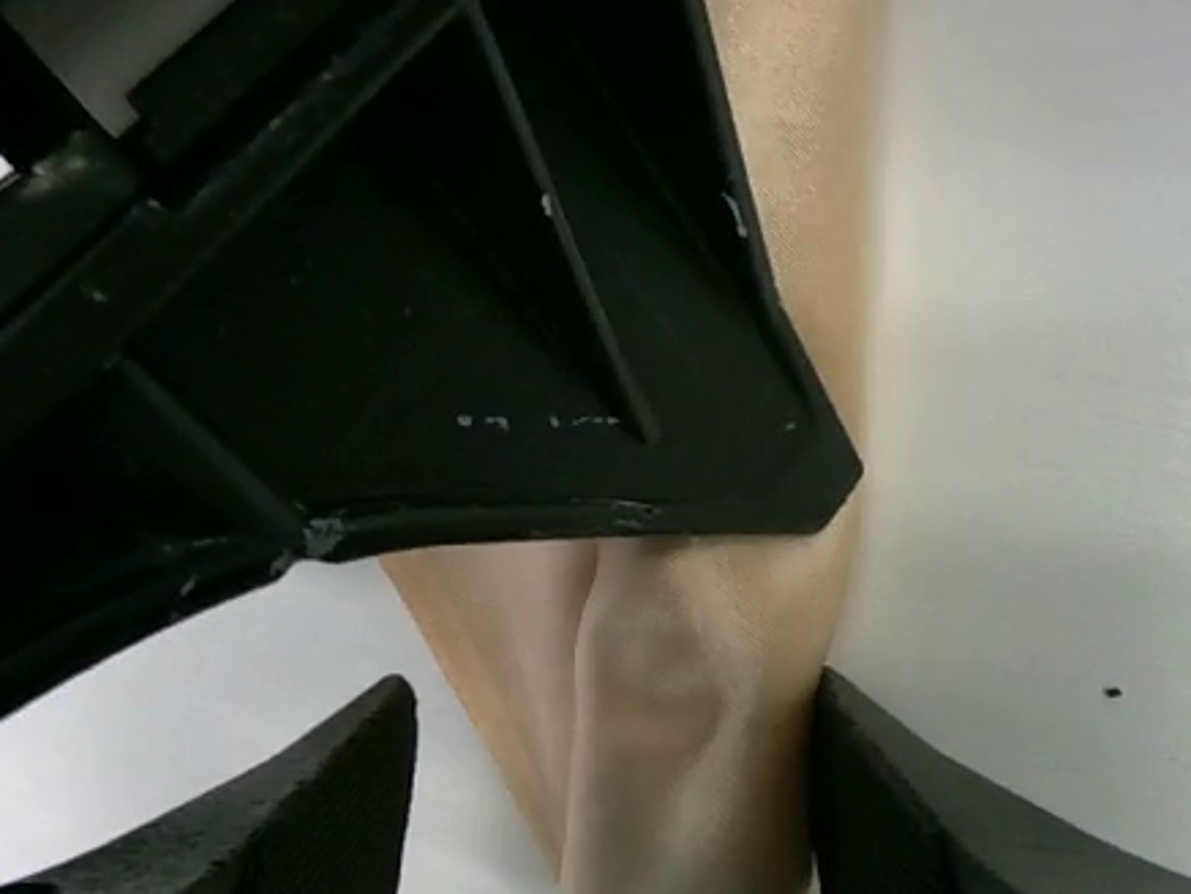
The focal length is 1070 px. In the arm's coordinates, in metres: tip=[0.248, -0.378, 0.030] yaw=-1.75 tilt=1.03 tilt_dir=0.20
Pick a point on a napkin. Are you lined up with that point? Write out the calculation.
Napkin: at (707, 829)
Where the gripper would land if lowered vertically: (600, 694)
Offset right in the picture ≈ 0.018 m
Offset up in the picture ≈ -0.017 m
Picture right, in the arm's axes = (cos(yaw), sin(yaw)) = (cos(-1.75), sin(-1.75)) = (-0.178, -0.984)
Picture up, in the arm's axes = (-sin(yaw), cos(yaw)) = (0.984, -0.178)
Move = offset right × picture right + offset up × picture up = 0.018 × (-0.178, -0.984) + (-0.017) × (0.984, -0.178) = (-0.020, -0.015) m
Target = tip + move = (0.248, -0.378) + (-0.020, -0.015) = (0.228, -0.393) m
Length of the move = √((-0.020)² + (-0.015)²) = 0.025 m
Lined up (within 0.02 m)? 0.025 ≥ 0.02, so no
